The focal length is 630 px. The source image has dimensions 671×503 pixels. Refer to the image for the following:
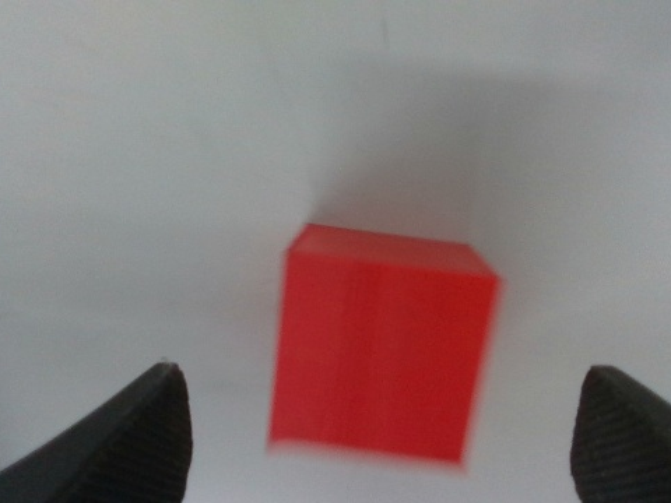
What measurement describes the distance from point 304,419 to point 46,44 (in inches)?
4.50

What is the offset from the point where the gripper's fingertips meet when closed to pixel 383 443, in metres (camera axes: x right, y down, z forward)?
(0.004, 0.012, 0.028)

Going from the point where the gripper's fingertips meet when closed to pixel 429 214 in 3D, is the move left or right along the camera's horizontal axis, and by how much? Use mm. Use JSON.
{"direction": "right", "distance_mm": 19}

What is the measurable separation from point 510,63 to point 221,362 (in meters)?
0.11

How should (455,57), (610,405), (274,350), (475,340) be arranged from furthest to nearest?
(274,350)
(455,57)
(475,340)
(610,405)

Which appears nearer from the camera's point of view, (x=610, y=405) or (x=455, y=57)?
(x=610, y=405)

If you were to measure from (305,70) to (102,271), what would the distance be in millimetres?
79

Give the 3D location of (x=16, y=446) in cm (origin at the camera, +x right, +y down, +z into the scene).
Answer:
(-9.6, 5.9, 19.0)

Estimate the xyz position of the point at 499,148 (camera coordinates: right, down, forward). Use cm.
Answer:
(4.4, -2.7, 16.9)

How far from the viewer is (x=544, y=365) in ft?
0.60

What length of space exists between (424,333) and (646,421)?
0.05 m

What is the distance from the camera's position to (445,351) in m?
0.14

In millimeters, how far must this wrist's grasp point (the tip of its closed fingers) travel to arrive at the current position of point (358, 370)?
24

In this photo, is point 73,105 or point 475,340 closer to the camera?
point 475,340

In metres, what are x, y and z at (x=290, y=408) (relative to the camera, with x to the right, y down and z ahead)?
(-0.010, 0.036, 0.145)

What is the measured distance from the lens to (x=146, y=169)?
0.17m

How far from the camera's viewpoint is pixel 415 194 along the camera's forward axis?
0.17 m

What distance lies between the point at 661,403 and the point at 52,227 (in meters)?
0.15

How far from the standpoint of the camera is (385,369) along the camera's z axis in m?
0.14

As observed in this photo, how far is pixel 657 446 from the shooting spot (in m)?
0.09

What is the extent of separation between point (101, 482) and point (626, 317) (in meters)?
0.15

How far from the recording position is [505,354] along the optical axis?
0.18 metres

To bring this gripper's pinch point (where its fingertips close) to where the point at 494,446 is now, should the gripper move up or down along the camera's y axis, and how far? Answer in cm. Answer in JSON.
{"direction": "down", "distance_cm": 2.6}

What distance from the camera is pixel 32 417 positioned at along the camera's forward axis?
0.19 meters

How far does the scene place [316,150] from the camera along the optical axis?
0.555ft

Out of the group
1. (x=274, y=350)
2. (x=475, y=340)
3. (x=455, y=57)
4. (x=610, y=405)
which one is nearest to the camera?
(x=610, y=405)
